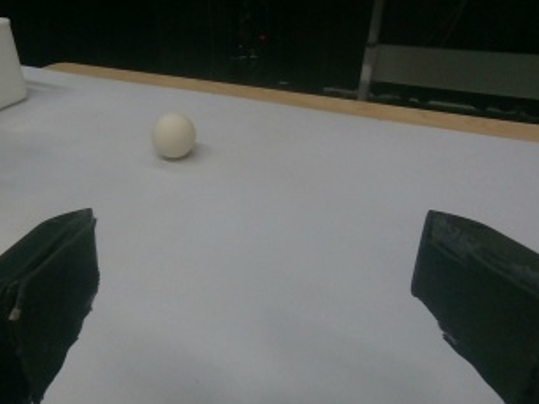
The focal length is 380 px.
Query: Was the camera aimed too far right to have the cream-white ball centred?
Result: Yes
Query: Which side should I shove the cream-white ball from, right or left, so it slides out of the frame across the closer side edge?
Result: Right
